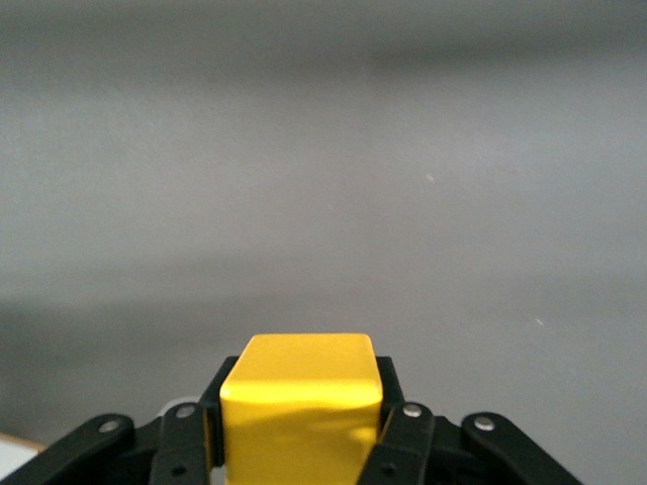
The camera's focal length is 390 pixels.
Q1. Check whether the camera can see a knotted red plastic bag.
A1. no

Q2. Locate the yellow block with one point.
A2. (300, 405)

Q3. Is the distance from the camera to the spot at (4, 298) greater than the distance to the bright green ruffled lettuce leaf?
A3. no bright green ruffled lettuce leaf in this image

Q4. Of the two, the spot at (234, 381) and the spot at (607, 215), which is closest to the camera?
A4. the spot at (234, 381)

